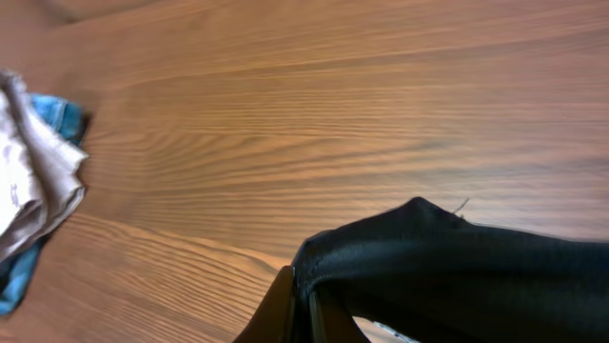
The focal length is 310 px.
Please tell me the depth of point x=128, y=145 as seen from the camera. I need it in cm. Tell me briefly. The range from the camera to point x=128, y=145 is 42.9 centimetres.
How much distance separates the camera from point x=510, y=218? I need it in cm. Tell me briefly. Point x=510, y=218 is at a depth of 22.1 centimetres.
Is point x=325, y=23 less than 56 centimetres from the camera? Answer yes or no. Yes
